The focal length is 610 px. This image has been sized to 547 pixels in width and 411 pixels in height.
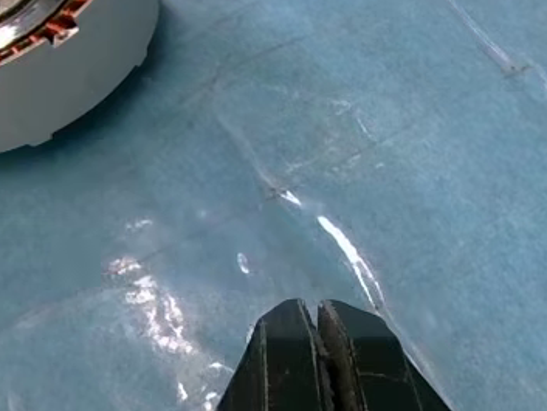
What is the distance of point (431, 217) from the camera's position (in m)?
0.147

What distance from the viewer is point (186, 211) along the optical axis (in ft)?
0.511

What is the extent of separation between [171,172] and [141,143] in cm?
1.4

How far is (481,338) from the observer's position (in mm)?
129

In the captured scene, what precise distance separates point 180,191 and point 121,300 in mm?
33

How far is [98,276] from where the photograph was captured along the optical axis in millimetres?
147

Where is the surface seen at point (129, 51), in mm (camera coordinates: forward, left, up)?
(163, 38, 40)

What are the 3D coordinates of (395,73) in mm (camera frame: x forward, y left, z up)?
(175, -34, 36)

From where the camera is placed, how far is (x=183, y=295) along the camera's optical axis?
0.142 m

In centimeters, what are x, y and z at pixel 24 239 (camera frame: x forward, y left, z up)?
(15.6, 6.5, -0.9)

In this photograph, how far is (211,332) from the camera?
0.446 ft

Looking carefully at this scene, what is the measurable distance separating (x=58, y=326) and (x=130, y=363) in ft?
0.071

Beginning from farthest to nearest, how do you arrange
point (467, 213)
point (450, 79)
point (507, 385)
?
point (450, 79)
point (467, 213)
point (507, 385)

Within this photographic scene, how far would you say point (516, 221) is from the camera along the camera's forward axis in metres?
0.145

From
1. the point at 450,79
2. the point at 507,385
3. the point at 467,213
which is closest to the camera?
the point at 507,385

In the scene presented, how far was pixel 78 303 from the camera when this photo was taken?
144 mm

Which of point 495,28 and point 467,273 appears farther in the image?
point 495,28

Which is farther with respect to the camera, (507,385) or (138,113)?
(138,113)

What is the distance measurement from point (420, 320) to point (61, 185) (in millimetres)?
100

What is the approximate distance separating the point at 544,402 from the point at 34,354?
11.1 centimetres

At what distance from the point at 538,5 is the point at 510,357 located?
0.109 m

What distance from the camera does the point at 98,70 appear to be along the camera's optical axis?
0.157 meters

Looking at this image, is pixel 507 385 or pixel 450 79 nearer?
pixel 507 385
